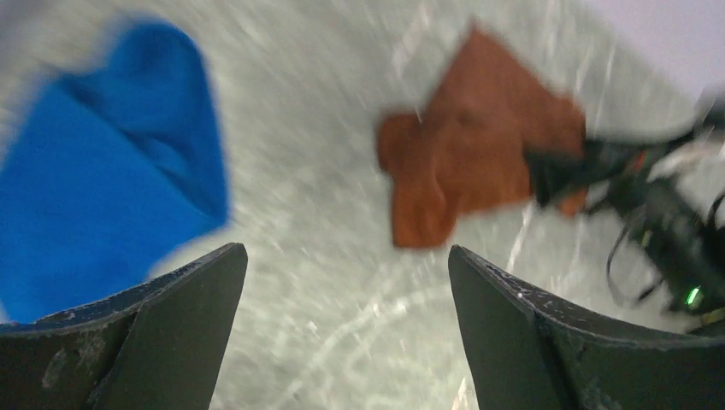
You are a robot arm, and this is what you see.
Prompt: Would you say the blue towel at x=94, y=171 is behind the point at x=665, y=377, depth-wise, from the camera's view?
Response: Yes

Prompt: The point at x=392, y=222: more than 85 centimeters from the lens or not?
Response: No

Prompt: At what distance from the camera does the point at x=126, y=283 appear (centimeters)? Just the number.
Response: 27.8

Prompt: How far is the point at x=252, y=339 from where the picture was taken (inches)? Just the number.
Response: 13.3

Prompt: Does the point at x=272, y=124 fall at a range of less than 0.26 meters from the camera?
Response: No

